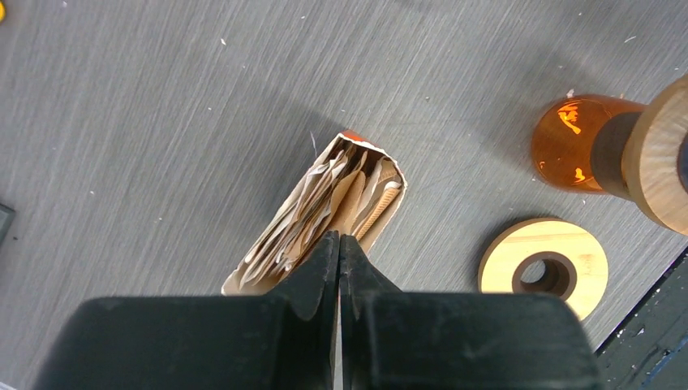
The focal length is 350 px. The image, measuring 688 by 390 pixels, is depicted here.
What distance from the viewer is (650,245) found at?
35.0 cm

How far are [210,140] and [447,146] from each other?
22.8cm

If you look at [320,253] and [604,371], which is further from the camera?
[604,371]

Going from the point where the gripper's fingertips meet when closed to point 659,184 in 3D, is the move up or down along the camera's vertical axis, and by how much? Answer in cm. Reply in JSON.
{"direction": "up", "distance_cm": 2.5}

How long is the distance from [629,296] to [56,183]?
0.603 metres

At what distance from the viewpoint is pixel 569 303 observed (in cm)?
33.9

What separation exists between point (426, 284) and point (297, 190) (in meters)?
0.216

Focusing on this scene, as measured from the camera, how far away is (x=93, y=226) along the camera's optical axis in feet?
1.185

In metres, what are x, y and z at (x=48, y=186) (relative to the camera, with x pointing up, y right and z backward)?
(0.011, -0.301, -0.353)

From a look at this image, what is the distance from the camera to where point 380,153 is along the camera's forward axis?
214 mm

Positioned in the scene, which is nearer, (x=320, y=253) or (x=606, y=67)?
(x=320, y=253)

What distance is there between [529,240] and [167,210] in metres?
0.355

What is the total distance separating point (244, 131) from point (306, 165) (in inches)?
2.64

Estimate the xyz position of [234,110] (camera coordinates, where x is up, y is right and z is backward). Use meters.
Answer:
(0.082, -0.104, -0.331)

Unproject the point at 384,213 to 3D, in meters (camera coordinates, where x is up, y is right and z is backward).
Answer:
(-0.010, 0.026, -0.219)

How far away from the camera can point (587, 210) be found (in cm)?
34.4

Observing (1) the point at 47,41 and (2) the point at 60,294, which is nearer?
(1) the point at 47,41

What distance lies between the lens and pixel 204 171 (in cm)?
34.5

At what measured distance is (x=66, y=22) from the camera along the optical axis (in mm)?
317

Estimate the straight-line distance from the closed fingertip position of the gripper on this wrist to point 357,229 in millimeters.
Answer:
70

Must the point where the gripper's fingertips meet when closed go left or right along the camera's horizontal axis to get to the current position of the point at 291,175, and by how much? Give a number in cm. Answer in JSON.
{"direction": "left", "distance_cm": 4.8}

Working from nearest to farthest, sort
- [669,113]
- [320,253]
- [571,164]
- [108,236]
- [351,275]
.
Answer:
[351,275], [320,253], [669,113], [571,164], [108,236]

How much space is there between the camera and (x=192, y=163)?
1.128 feet

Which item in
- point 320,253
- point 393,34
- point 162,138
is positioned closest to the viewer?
point 320,253

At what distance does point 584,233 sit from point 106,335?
0.382 m

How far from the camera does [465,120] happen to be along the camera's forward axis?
0.328 m

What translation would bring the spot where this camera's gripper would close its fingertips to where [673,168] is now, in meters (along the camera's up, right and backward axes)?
(0.034, 0.186, -0.044)
